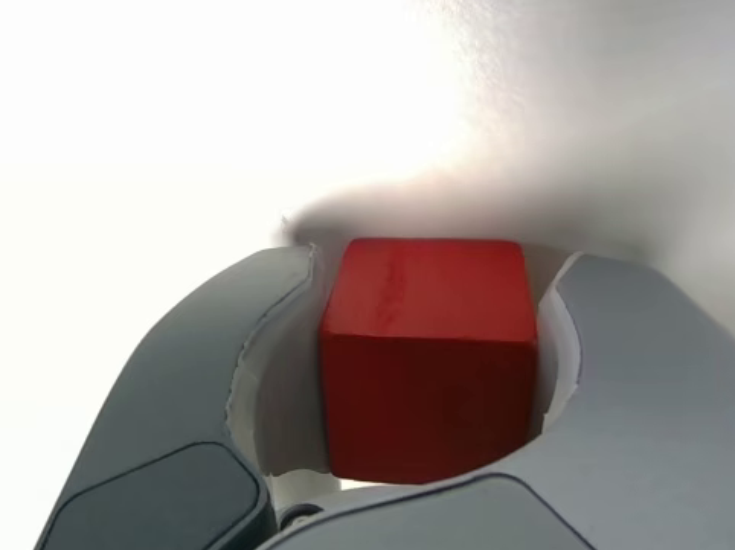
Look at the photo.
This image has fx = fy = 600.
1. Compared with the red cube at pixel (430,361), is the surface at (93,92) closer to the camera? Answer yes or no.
No.
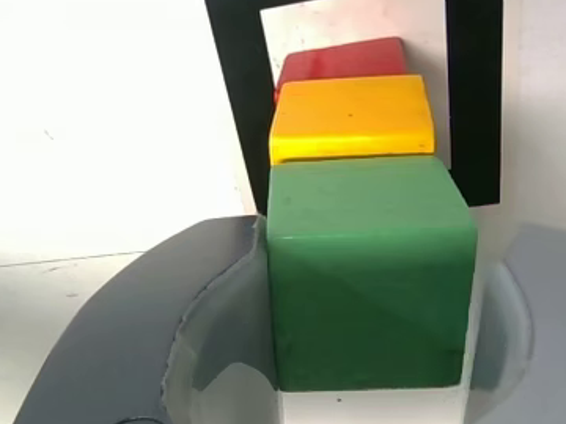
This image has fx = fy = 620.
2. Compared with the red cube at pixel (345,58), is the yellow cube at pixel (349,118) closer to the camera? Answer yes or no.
Yes.
